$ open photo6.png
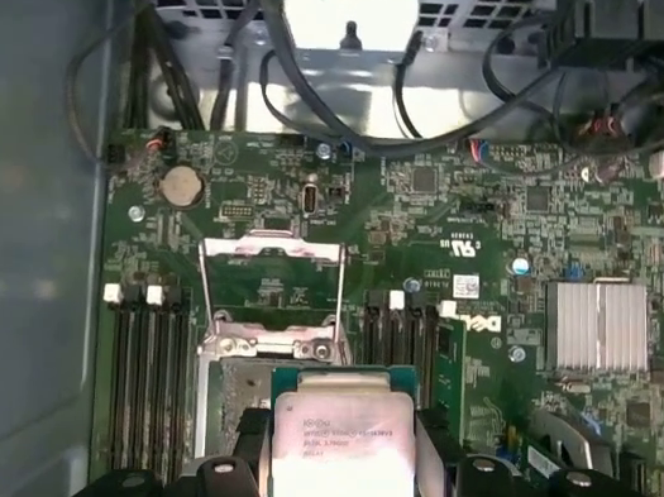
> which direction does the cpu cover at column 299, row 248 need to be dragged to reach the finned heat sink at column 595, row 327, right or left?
Right.
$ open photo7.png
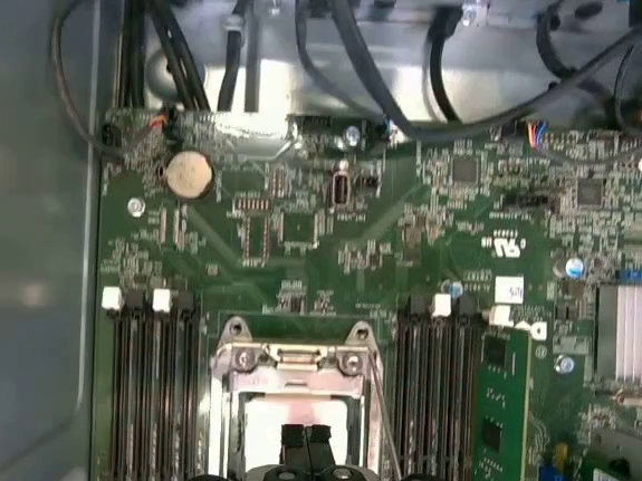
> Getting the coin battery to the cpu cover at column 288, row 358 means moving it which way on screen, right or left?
Right.
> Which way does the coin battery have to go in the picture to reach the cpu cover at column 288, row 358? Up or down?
Down.
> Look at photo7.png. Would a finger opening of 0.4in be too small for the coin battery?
Yep.
